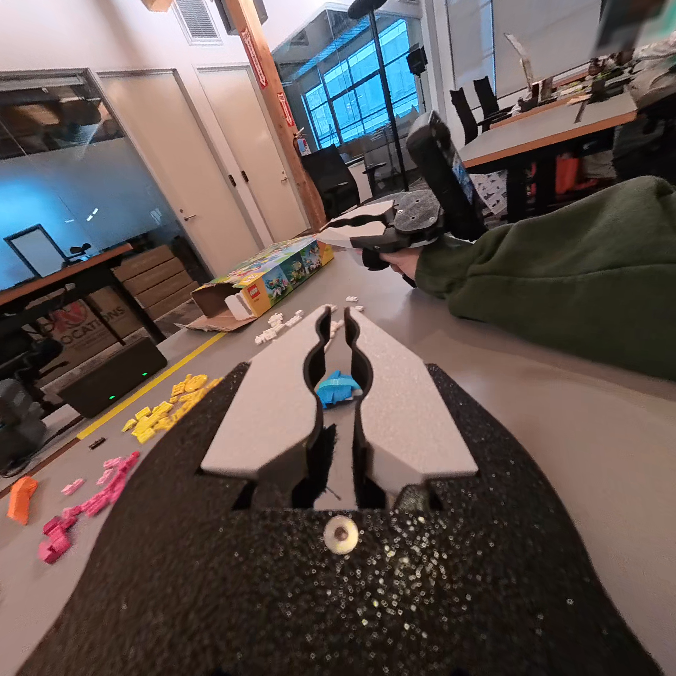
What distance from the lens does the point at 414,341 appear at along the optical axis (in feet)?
0.99

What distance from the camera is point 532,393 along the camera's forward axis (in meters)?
0.21

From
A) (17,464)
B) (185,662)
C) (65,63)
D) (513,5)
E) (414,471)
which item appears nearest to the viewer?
(185,662)

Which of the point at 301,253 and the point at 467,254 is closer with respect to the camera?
the point at 467,254

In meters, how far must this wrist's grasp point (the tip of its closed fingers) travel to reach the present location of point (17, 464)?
0.50

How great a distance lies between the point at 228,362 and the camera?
0.41m

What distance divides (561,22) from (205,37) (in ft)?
17.29

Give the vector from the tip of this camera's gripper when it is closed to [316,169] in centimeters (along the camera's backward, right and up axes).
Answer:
(-234.1, -18.7, 146.6)

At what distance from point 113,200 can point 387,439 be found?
13.960ft

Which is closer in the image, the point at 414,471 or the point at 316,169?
the point at 414,471

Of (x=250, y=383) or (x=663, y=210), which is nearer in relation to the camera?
(x=250, y=383)

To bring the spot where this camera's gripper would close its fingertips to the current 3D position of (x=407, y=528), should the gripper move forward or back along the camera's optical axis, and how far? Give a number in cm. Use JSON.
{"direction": "back", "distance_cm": 10.2}

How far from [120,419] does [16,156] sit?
3893 millimetres

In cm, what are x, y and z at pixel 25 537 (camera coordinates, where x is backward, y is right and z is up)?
(-25.7, -28.3, -18.1)

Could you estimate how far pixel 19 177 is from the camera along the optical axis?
2.63 m

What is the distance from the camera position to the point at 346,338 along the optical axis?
13.0 cm

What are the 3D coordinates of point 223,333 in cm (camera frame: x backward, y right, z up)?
(-50.8, -20.5, 0.7)

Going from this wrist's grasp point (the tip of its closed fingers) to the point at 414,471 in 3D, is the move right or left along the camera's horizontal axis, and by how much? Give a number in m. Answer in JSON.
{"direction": "right", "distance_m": 0.017}

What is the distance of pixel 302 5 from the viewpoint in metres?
3.58

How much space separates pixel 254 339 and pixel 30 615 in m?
0.32

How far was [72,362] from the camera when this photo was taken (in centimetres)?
303.8

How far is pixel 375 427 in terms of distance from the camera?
0.243ft

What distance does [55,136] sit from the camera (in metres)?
2.77

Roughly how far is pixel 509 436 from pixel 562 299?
19.3cm

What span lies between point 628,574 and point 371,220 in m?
0.34

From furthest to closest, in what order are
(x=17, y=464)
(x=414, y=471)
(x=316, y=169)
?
1. (x=316, y=169)
2. (x=17, y=464)
3. (x=414, y=471)

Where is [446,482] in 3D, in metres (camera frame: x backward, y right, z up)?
(-0.062, 0.024, -0.032)
